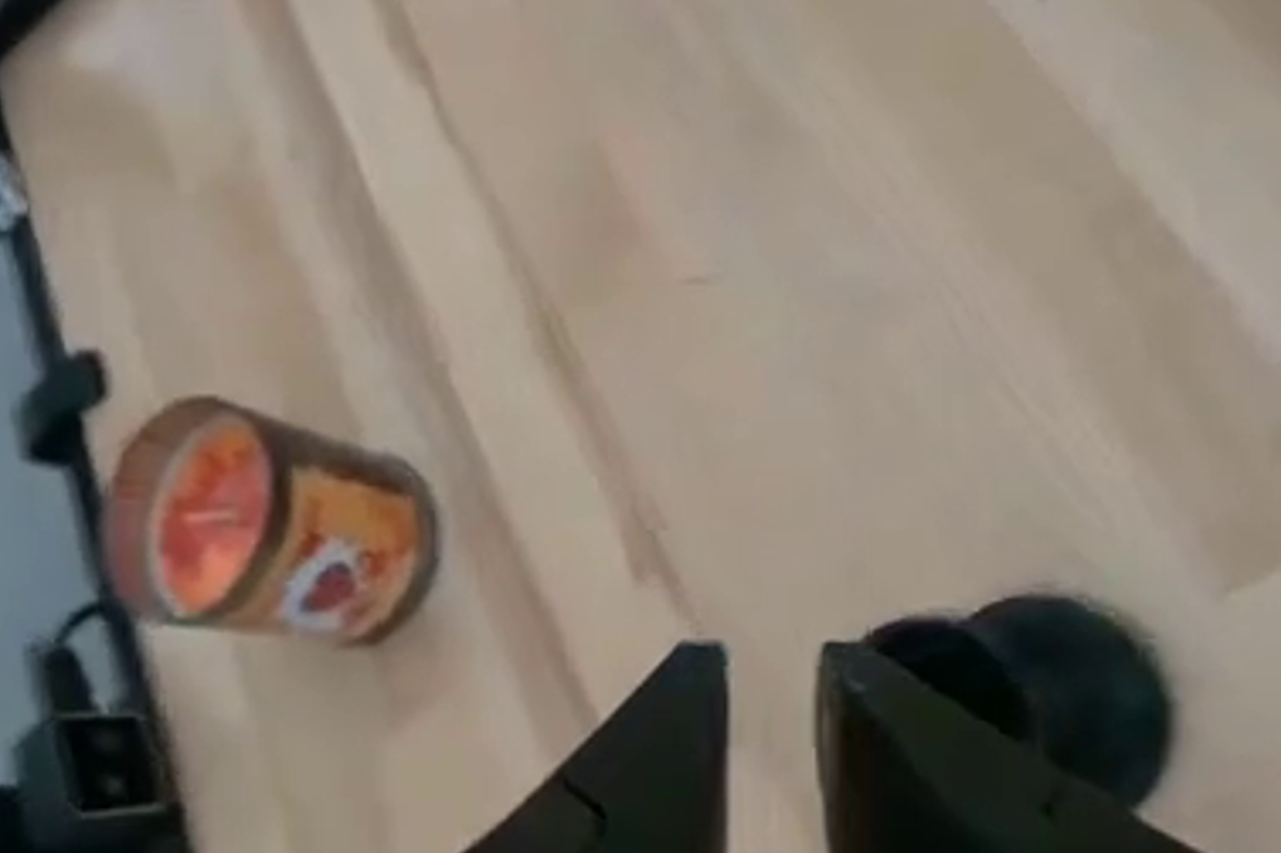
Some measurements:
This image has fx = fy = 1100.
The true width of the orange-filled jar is 6.9 cm.
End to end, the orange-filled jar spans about 11.2 cm.
